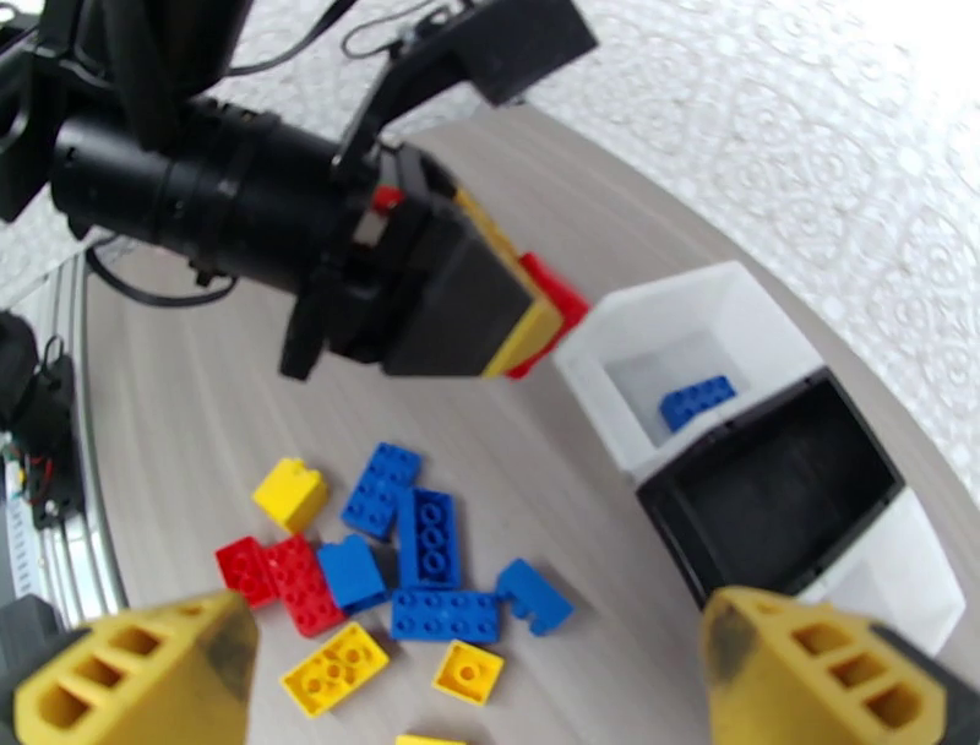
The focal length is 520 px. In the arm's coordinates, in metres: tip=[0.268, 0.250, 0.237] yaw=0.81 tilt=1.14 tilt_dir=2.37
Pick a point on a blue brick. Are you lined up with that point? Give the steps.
Blue brick: pixel (423, 614)
Spot straight below the gripper: (482, 689)
Gap right in the image ~ -0.035 m
Gap up in the image ~ 0.047 m
Image right, in the arm's axes = (cos(yaw), sin(yaw)) = (cos(0.81), sin(0.81)) = (0.689, 0.724)
Image up, in the arm's axes = (-sin(yaw), cos(yaw)) = (-0.724, 0.689)
Move = gap right * image right + gap up * image up = -0.035 * (0.689, 0.724) + 0.047 * (-0.724, 0.689) = (-0.058, 0.007) m
New position = tip + move = (0.268, 0.250) + (-0.058, 0.007) = (0.210, 0.257) m
Length of the move = sqrt((-0.058)**2 + 0.007**2) = 0.058 m
Lined up (within 0.02 m)? 0.058 >= 0.02, so no
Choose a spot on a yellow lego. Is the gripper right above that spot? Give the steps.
Yellow lego: pixel (352, 658)
Spot straight below the gripper: (482, 689)
Gap right in the image ~ -0.078 m
Gap up in the image ~ 0.017 m
Image right, in the arm's axes = (cos(yaw), sin(yaw)) = (cos(0.81), sin(0.81)) = (0.689, 0.724)
Image up, in the arm's axes = (-sin(yaw), cos(yaw)) = (-0.724, 0.689)
Move = gap right * image right + gap up * image up = -0.078 * (0.689, 0.724) + 0.017 * (-0.724, 0.689) = (-0.066, -0.045) m
New position = tip + move = (0.268, 0.250) + (-0.066, -0.045) = (0.202, 0.205) m
Length of the move = sqrt((-0.066)**2 + (-0.045)**2) = 0.080 m
Lined up (within 0.02 m)? 0.080 >= 0.02, so no
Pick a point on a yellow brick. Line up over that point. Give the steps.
Yellow brick: pixel (290, 495)
Spot straight below the gripper: (482, 689)
Gap right in the image ~ -0.124 m
Gap up in the image ~ 0.116 m
Image right, in the arm's axes = (cos(yaw), sin(yaw)) = (cos(0.81), sin(0.81)) = (0.689, 0.724)
Image up, in the arm's axes = (-sin(yaw), cos(yaw)) = (-0.724, 0.689)
Move = gap right * image right + gap up * image up = -0.124 * (0.689, 0.724) + 0.116 * (-0.724, 0.689) = (-0.169, -0.010) m
New position = tip + move = (0.268, 0.250) + (-0.169, -0.010) = (0.099, 0.240) m
Length of the move = sqrt((-0.169)**2 + (-0.010)**2) = 0.169 m
Lined up before moving (within 0.02 m)? 0.169 >= 0.02, so no
